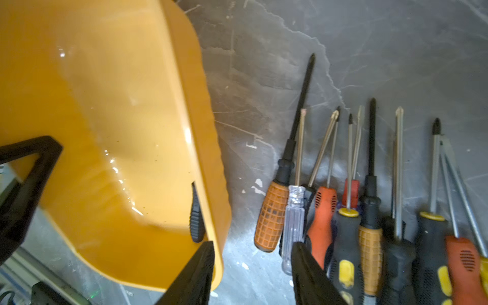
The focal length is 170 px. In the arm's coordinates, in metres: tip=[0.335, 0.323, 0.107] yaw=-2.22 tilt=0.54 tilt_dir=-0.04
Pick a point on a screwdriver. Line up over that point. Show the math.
Screwdriver: at (272, 214)
Going straight down, the gripper lands at: (273, 207)
Offset right in the image ≈ -0.002 m
Offset up in the image ≈ -0.006 m
Image right, in the arm's axes = (cos(yaw), sin(yaw)) = (cos(-2.22), sin(-2.22)) = (-0.605, -0.797)
Image up, in the arm's axes = (-sin(yaw), cos(yaw)) = (0.797, -0.605)
Move = offset right × image right + offset up × image up = -0.002 × (-0.605, -0.797) + (-0.006) × (0.797, -0.605) = (-0.004, 0.005) m
Goal = tip + move = (0.335, 0.323) + (-0.004, 0.005) = (0.331, 0.328) m
Length of the move = √((-0.004)² + 0.005²) = 0.006 m
Lined up already (within 0.02 m)? 0.006 < 0.02, so yes
